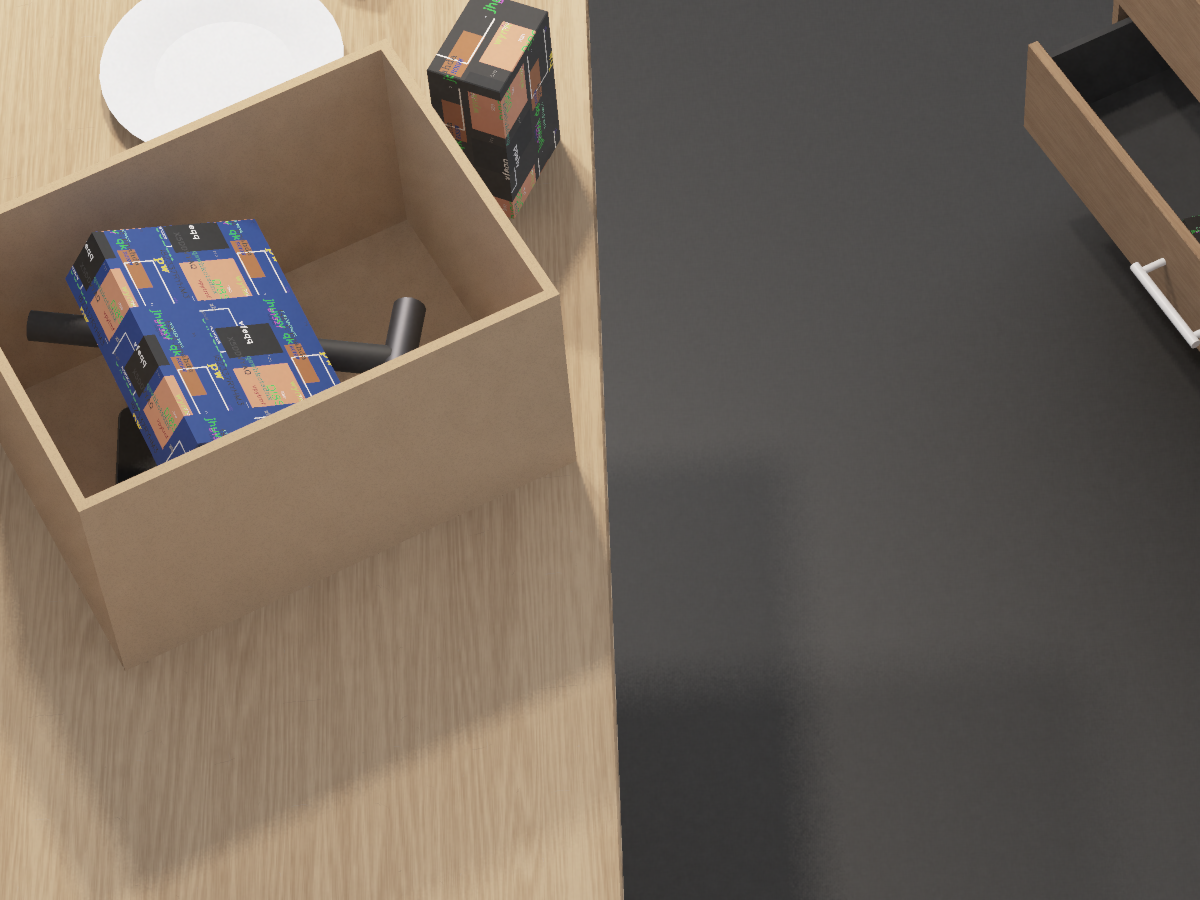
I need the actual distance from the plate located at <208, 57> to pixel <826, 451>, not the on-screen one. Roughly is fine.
About 1.1m
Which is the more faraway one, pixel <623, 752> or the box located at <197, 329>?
Pixel <623, 752>
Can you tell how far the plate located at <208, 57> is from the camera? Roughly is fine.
About 3.4m
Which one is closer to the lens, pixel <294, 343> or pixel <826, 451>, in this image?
Pixel <294, 343>
